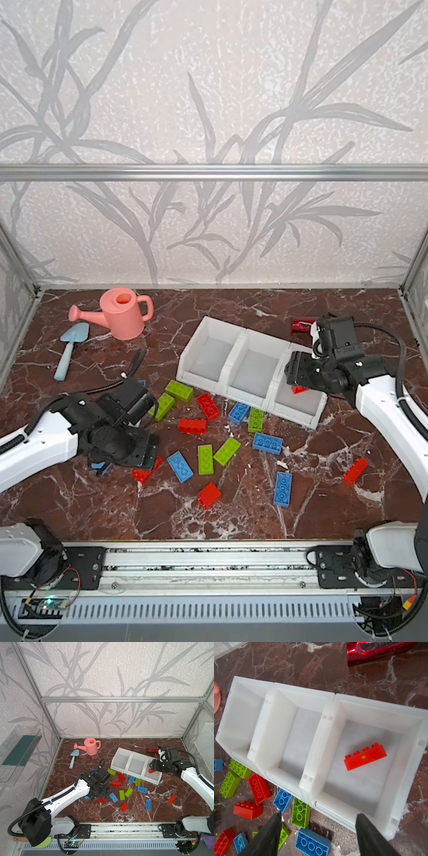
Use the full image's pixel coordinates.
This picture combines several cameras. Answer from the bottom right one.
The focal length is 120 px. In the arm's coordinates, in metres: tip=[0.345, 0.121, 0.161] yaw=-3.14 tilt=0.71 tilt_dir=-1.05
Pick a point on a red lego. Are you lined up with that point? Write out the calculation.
Red lego: at (364, 756)
Spot straight below the gripper: (345, 787)
Offset right in the image ≈ 0.037 m
Offset up in the image ≈ 0.052 m
Image right, in the arm's axes = (cos(yaw), sin(yaw)) = (cos(-3.14), sin(-3.14)) = (-1.000, -0.002)
Image up, in the arm's axes = (-sin(yaw), cos(yaw)) = (0.002, -1.000)
Move = offset right × image right + offset up × image up = 0.037 × (-1.000, -0.002) + 0.052 × (0.002, -1.000) = (-0.037, -0.052) m
Goal = tip + move = (0.345, 0.121) + (-0.037, -0.052) = (0.308, 0.069) m
Distance to move = √((-0.037)² + (-0.052)²) = 0.064 m
Lined up (within 0.02 m)? 0.064 ≥ 0.02, so no
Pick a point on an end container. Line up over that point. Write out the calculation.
End container: at (381, 705)
Spot straight below the gripper: (345, 787)
Offset right in the image ≈ 0.061 m
Offset up in the image ≈ 0.109 m
Image right, in the arm's axes = (cos(yaw), sin(yaw)) = (cos(-3.14), sin(-3.14)) = (-1.000, -0.002)
Image up, in the arm's axes = (-sin(yaw), cos(yaw)) = (0.002, -1.000)
Move = offset right × image right + offset up × image up = 0.061 × (-1.000, -0.002) + 0.109 × (0.002, -1.000) = (-0.061, -0.109) m
Goal = tip + move = (0.345, 0.121) + (-0.061, -0.109) = (0.284, 0.012) m
Distance to move = √((-0.061)² + (-0.109)²) = 0.125 m
Lined up already (within 0.02 m)? 0.125 ≥ 0.02, so no
